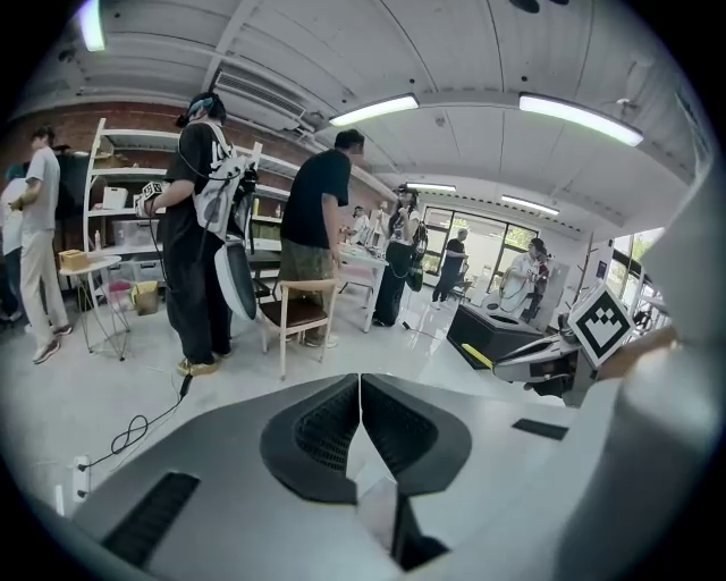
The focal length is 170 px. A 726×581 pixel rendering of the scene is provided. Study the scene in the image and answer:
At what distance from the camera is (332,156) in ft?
2.911

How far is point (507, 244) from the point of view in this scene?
12.735 ft

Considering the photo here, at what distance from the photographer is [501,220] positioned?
3.819m

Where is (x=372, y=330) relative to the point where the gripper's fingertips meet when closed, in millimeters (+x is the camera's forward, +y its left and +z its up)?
(1766, -127, -360)

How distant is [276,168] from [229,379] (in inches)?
110.54

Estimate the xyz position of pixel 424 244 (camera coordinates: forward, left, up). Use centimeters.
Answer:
(173.7, -69.2, 53.2)

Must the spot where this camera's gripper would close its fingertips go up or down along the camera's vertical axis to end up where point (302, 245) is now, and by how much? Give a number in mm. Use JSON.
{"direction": "up", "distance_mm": 366}

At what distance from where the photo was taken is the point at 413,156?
8.917ft

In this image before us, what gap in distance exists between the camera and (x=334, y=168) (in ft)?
2.888

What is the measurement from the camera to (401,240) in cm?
173.9

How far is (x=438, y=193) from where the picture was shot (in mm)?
4360

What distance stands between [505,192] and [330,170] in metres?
4.212

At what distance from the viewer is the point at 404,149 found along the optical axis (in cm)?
255.8

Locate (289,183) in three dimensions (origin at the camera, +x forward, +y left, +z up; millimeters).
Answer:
(2589, 1248, 1958)

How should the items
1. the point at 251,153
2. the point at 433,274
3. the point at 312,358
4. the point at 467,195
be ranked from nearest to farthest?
the point at 312,358 < the point at 251,153 < the point at 467,195 < the point at 433,274

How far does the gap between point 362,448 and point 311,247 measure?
3.977 ft

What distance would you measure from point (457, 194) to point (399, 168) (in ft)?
6.639

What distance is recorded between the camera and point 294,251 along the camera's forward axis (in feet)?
3.552

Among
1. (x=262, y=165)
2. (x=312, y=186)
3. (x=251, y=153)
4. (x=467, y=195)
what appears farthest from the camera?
(x=467, y=195)

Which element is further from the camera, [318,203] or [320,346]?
[320,346]

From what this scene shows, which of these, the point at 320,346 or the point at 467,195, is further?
the point at 467,195

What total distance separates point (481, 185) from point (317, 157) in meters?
3.986

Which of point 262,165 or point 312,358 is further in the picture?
point 262,165

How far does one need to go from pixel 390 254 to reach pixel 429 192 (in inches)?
161.16

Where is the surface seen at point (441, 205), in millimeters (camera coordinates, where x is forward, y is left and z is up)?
(4447, -2398, 2599)

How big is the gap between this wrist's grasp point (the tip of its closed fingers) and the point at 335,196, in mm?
1025

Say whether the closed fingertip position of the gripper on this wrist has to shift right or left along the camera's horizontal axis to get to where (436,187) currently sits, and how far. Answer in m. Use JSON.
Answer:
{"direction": "right", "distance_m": 1.614}
